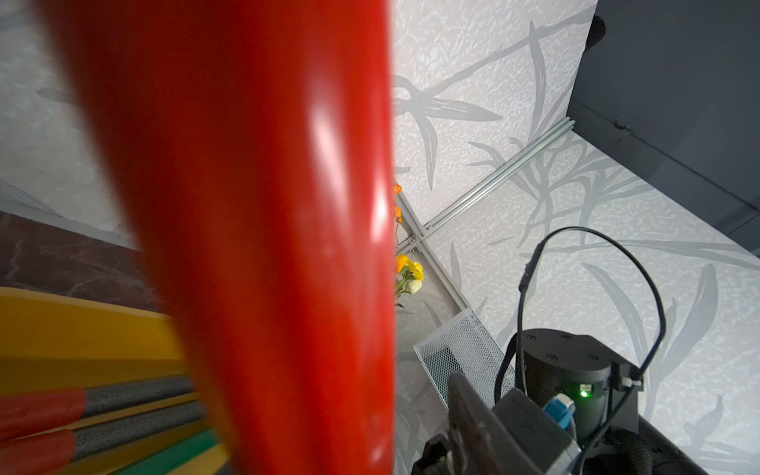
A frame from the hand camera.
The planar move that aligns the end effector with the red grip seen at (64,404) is 0.231 meters to the left and 0.104 meters down.
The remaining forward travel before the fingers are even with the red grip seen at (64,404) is 0.060 meters.
